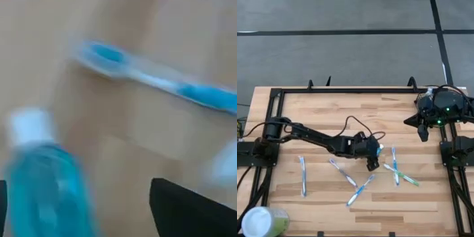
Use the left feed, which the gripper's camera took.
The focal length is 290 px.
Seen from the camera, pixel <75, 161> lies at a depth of 158 mm.
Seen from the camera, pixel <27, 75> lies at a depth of 176 mm.
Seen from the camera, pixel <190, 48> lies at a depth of 209 mm.
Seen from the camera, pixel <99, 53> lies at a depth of 174 mm.
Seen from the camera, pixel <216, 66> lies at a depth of 206 mm.
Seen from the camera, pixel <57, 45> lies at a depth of 191 mm.
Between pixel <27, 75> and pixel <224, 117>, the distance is 121 mm.
